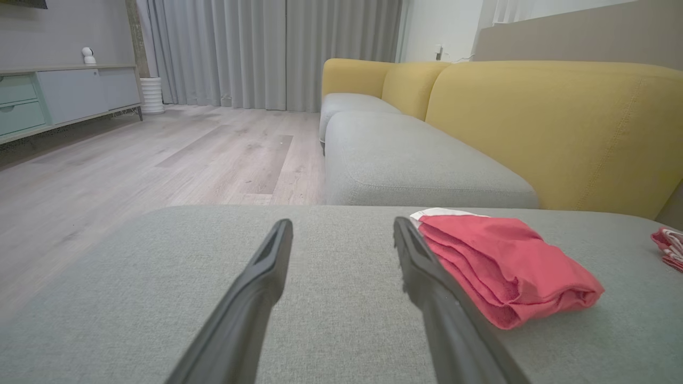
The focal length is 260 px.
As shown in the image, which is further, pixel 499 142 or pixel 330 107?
pixel 330 107

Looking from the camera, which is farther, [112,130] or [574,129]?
[112,130]

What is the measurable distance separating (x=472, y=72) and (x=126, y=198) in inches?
66.29

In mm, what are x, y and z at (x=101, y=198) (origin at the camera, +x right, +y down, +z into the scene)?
(-1079, -25, 1130)

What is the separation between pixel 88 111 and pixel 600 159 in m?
2.831

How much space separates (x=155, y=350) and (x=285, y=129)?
8.360ft

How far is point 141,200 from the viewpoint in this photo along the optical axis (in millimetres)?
1142

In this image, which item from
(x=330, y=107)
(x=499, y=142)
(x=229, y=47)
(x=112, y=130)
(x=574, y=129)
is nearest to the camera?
(x=574, y=129)

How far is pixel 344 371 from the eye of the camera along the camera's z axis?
0.658 feet

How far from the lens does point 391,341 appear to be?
224 mm

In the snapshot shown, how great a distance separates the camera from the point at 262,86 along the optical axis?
11.375 ft

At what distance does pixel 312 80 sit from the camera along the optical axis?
3.495 meters

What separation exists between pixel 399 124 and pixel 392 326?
1111 millimetres

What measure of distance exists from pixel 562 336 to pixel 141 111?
3338mm

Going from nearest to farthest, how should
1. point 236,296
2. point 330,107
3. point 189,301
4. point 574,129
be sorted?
point 236,296, point 189,301, point 574,129, point 330,107

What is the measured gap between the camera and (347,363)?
0.206m

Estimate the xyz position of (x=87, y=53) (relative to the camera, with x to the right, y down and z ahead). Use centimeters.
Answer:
(-221.0, -131.8, 212.6)

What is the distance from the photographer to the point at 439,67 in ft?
5.199

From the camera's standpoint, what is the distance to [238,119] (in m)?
2.874

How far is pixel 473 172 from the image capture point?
2.373 feet

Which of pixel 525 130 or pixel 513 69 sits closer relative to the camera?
pixel 525 130

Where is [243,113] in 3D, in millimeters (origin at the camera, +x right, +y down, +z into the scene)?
(-1210, -1115, 3194)

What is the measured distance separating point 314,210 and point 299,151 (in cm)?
159.7
